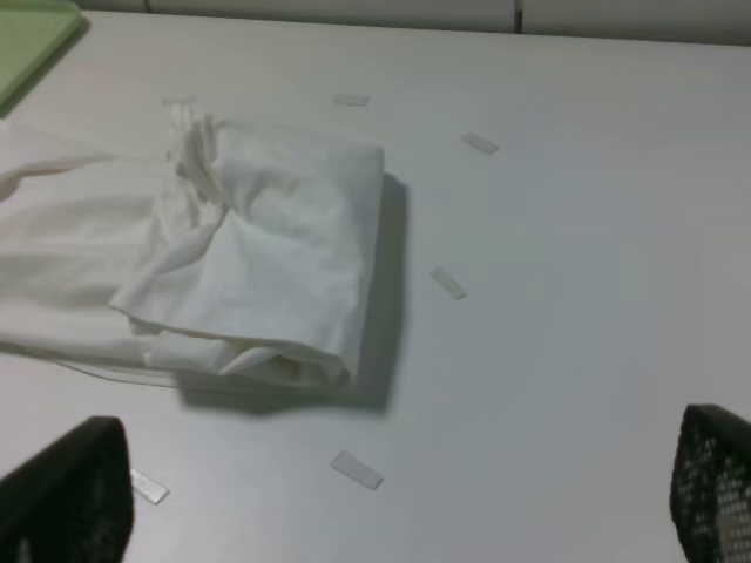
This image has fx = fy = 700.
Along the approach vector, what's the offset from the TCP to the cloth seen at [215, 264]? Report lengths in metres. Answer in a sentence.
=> The approach depth from the fingertips to the cloth is about 0.325 meters.
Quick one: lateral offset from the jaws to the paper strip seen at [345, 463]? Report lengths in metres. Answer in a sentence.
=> Measured sideways from the fingers, the position of the paper strip seen at [345, 463] is 0.019 meters left.
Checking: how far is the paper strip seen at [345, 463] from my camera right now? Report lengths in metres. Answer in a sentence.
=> Along the camera's viewing axis, the paper strip seen at [345, 463] is 0.393 meters out.
